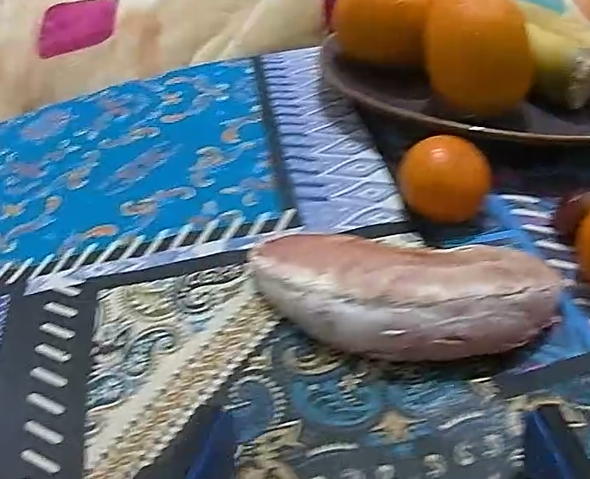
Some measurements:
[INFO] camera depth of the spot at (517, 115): 24.1 cm.
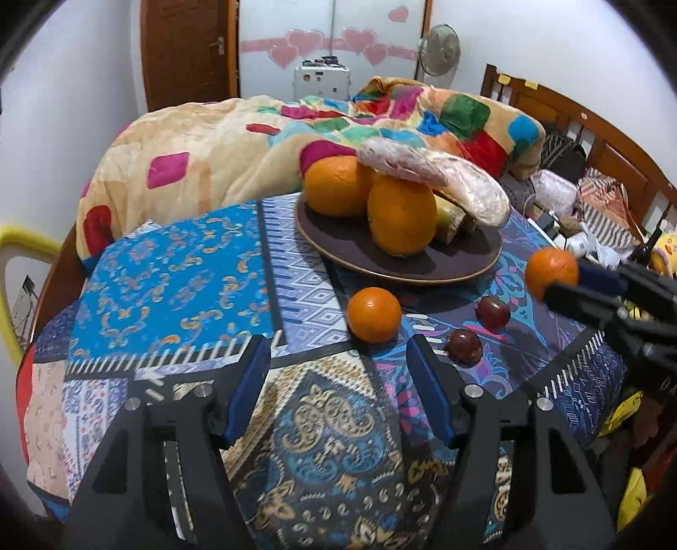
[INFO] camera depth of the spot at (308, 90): 133.9 cm.
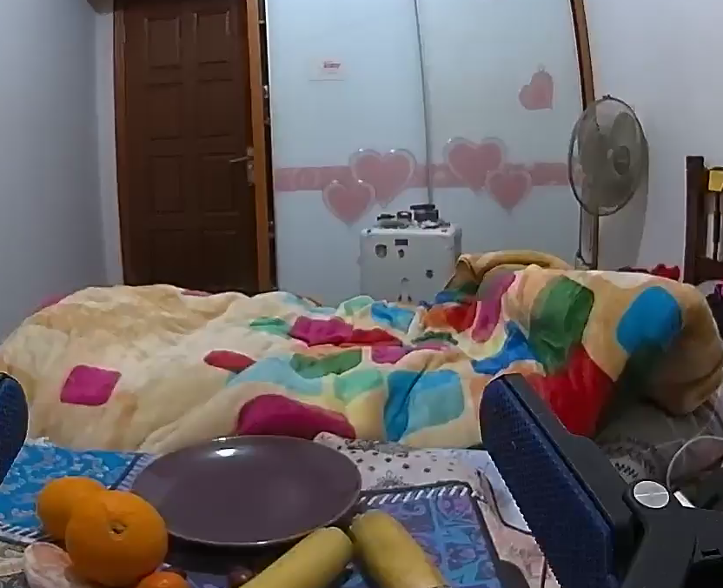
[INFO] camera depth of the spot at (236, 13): 261.8 cm.
